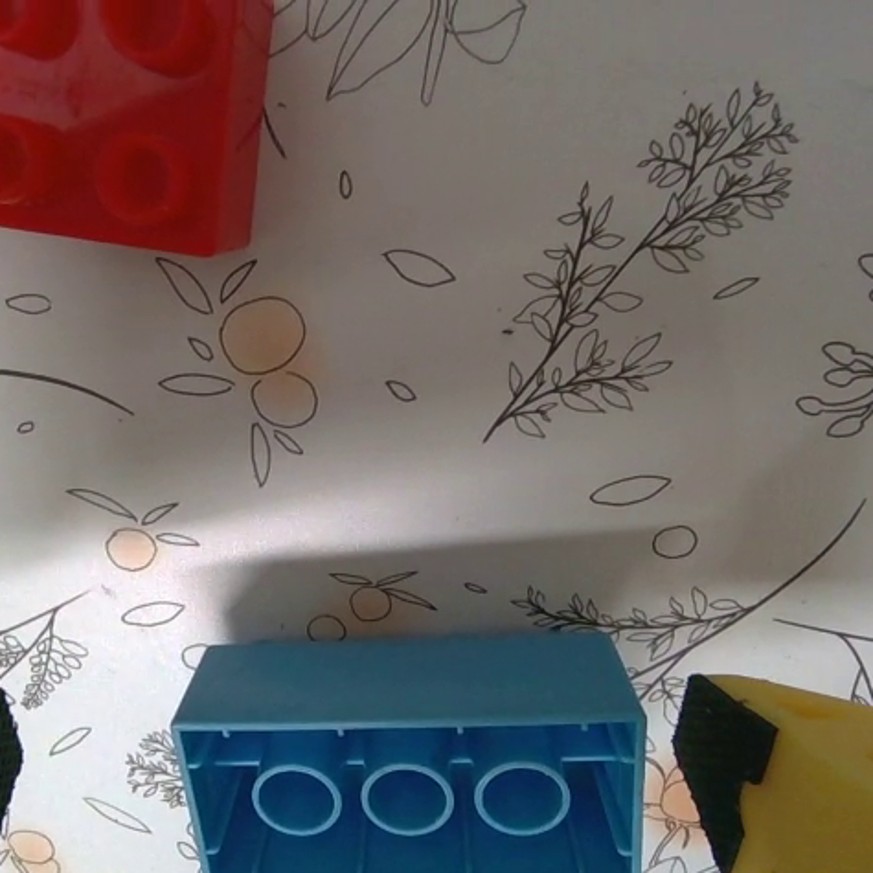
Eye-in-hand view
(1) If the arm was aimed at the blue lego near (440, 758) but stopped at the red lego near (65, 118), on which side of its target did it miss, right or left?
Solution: left
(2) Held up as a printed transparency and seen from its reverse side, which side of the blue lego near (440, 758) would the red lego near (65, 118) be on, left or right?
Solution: right
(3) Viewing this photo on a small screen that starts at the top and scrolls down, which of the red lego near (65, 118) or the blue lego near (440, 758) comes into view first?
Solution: the red lego
